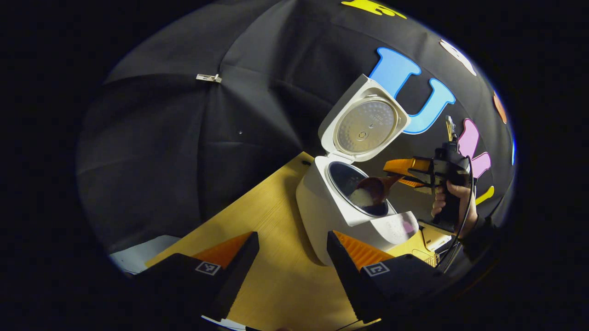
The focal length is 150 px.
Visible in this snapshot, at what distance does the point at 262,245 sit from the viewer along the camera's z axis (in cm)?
25.2

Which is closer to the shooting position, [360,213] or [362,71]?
[360,213]

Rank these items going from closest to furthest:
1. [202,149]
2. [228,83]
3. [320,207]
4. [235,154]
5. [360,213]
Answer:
[360,213] < [320,207] < [228,83] < [202,149] < [235,154]

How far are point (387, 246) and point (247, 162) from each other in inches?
25.60

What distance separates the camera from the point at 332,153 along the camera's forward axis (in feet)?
1.282

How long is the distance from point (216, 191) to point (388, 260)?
0.715 metres

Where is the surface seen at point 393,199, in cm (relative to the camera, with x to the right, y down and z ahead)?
(48.8, 16.7, 59.2)

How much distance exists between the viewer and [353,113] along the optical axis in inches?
11.71

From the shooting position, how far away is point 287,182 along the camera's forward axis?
0.473 meters

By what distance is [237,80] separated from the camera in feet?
1.387

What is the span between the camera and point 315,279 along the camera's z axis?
0.221 m

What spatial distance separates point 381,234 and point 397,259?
0.378 feet

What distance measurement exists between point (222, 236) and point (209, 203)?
0.495 m

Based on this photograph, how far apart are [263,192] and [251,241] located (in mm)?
265

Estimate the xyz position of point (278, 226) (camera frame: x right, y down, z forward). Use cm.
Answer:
(-3.6, 14.8, 31.2)

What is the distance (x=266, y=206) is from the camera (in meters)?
0.346

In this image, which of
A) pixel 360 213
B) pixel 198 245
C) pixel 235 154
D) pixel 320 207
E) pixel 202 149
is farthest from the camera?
pixel 235 154

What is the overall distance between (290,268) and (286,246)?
0.193 ft

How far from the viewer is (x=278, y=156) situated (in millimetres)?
729

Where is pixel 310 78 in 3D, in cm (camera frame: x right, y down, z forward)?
(5.8, -37.0, 43.6)

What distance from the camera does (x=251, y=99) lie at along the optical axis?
0.498m

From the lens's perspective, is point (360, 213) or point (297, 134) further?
point (297, 134)

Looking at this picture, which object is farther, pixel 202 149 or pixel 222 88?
pixel 202 149
